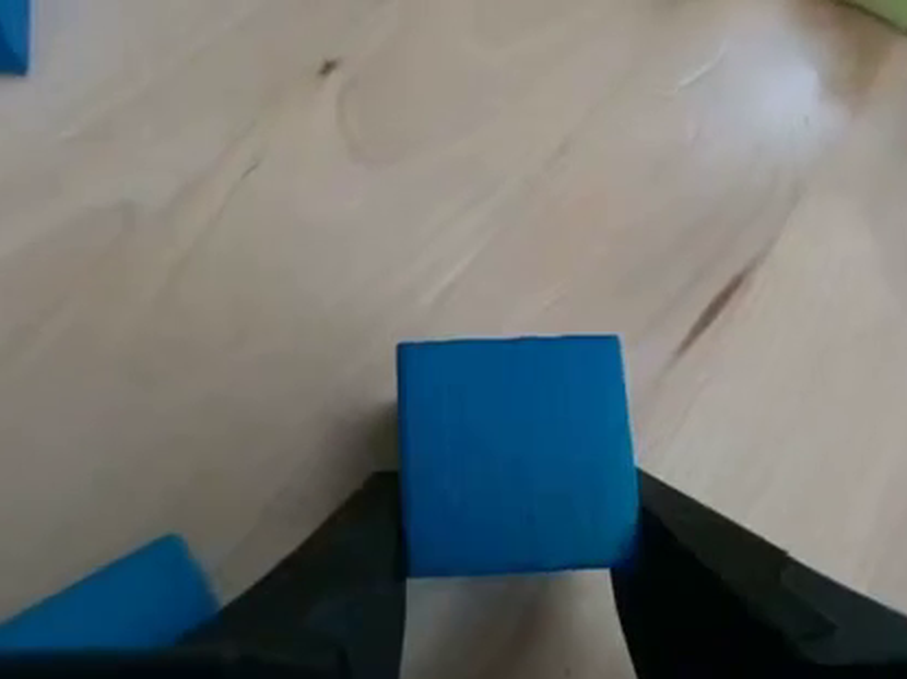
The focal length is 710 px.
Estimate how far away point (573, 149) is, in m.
0.142
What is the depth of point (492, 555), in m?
0.085
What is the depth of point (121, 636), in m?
0.090
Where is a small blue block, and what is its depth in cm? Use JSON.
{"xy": [516, 472], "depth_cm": 8.8}
